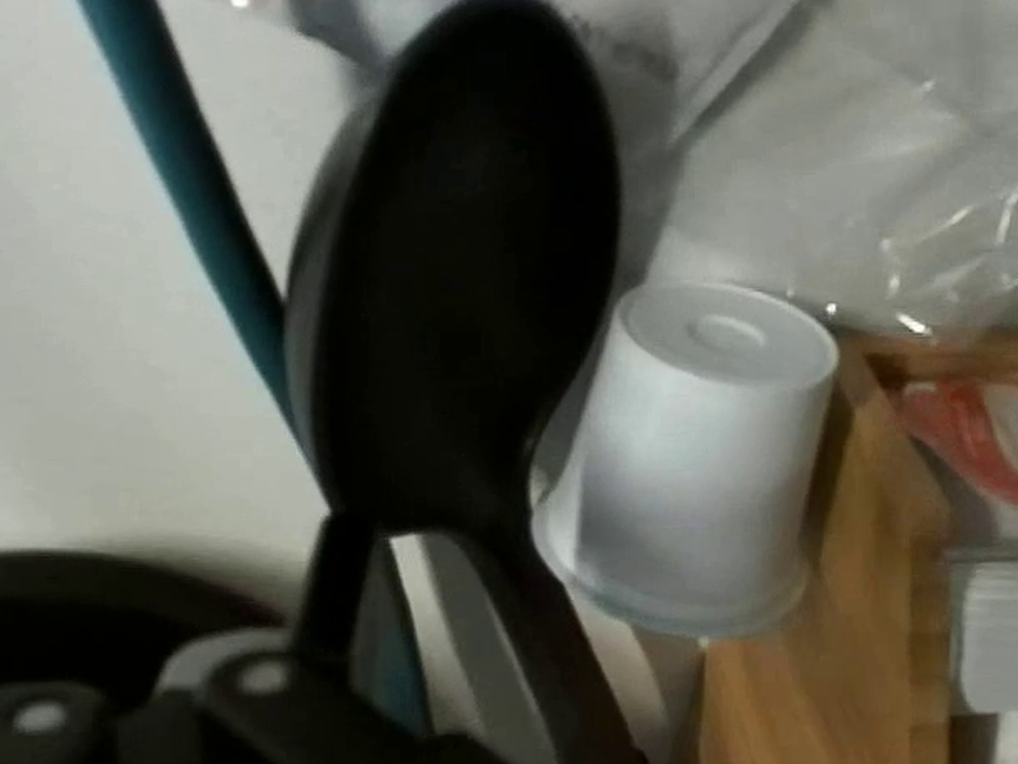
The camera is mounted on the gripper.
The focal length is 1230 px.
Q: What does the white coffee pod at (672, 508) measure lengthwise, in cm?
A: roughly 5.9 centimeters
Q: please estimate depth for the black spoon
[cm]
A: roughly 16.7 centimeters
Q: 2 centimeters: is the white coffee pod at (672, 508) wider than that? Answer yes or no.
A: yes
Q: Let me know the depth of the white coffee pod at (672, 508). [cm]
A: roughly 19.6 centimeters
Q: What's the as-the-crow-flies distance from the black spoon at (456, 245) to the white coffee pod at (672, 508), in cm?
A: roughly 5.9 centimeters
